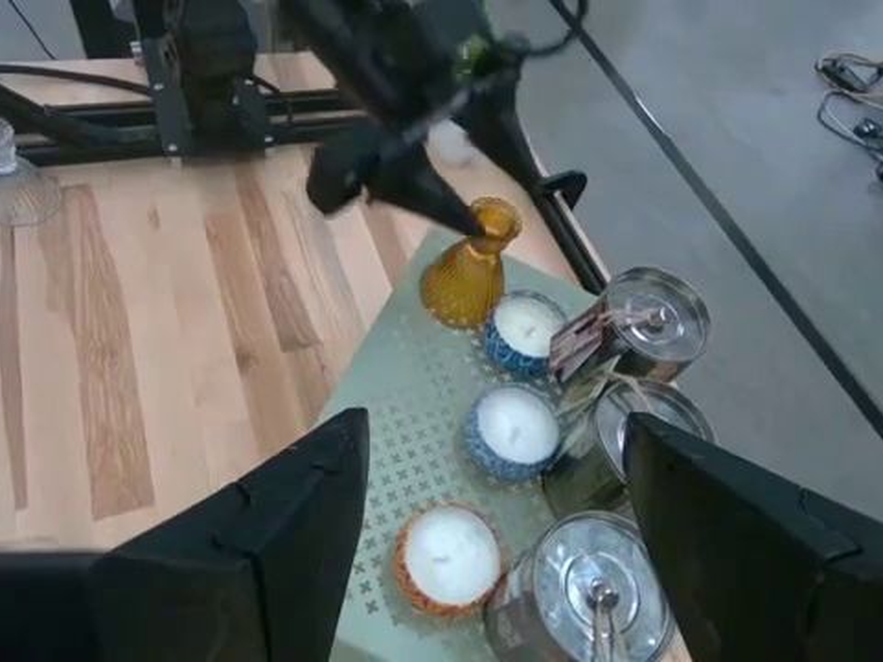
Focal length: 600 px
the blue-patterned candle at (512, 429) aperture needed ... 6.1 centimeters
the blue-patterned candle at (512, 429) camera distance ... 38.7 centimeters
